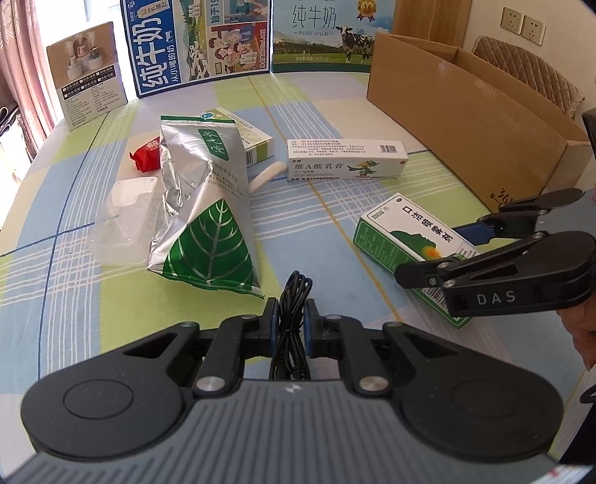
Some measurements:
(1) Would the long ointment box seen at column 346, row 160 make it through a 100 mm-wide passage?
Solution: Yes
